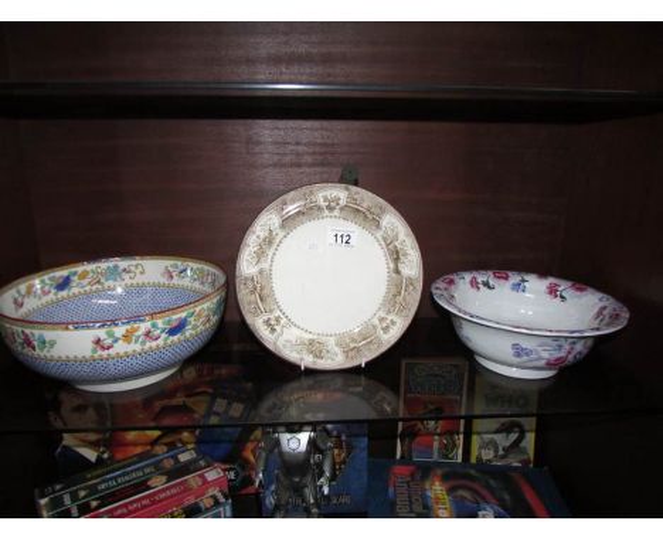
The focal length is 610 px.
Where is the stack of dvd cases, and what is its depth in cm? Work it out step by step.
Pixel: (142, 489)
Edges: (36, 497), (227, 482)
Span in pixels = √((227 - 36)² + (497 - 482)²) = 192 px
Real span ≈ 23.5 cm
Depth = focal length · real span / span in pixels = 610 · 23.5 / 192 = 74.7 cm
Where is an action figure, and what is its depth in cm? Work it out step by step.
Pixel: (298, 466)
Edges: (295, 425), (308, 516)
Span in pixels = √((308 - 295)² + (516 - 425)²) = 92 px
Real span ≈ 12.2 cm
Depth = focal length · real span / span in pixels = 610 · 12.2 / 92 = 80.9 cm
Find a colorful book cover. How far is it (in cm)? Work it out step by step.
Pixel: (461, 492)
Edges: (369, 487), (560, 496)
Span in pixels = √((560 - 369)² + (496 - 487)²) = 191 px
Real span ≈ 27.0 cm
Depth = focal length · real span / span in pixels = 610 · 27.0 / 191 = 86.2 cm
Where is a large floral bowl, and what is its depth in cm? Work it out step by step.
Pixel: (526, 319)
Edges: (434, 298), (621, 327)
Span in pixels = √((621 - 434)² + (327 - 298)²) = 189 px
Real span ≈ 23.6 cm
Depth = focal length · real span / span in pixels = 610 · 23.6 / 189 = 76.2 cm
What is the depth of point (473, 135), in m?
0.857
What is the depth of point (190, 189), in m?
0.850
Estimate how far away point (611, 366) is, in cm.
77.7
